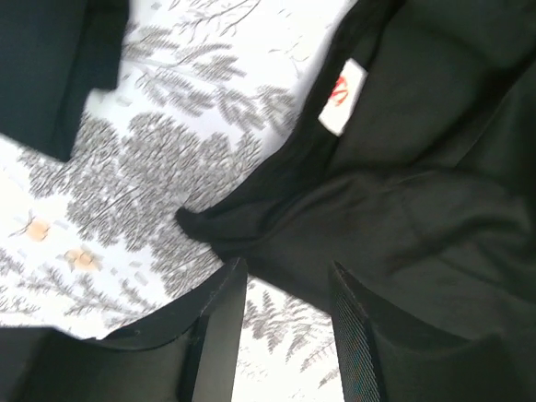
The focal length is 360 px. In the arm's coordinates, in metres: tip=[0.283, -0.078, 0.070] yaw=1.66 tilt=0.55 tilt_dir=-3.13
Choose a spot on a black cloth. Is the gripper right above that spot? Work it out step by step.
Black cloth: at (60, 45)
Going straight down, the gripper lands at: (281, 230)
Gap right in the image ~ -0.091 m
Gap up in the image ~ 0.087 m
Image right, in the arm's axes = (cos(yaw), sin(yaw)) = (cos(1.66), sin(1.66)) = (-0.089, 0.996)
Image up, in the arm's axes = (-sin(yaw), cos(yaw)) = (-0.996, -0.089)
Move = gap right * image right + gap up * image up = -0.091 * (-0.089, 0.996) + 0.087 * (-0.996, -0.089) = (-0.079, -0.098) m
Goal = tip + move = (0.283, -0.078) + (-0.079, -0.098) = (0.204, -0.176) m
Distance to move = sqrt((-0.079)**2 + (-0.098)**2) = 0.126 m
Lined up (within 0.02 m)? 0.126 >= 0.02, so no
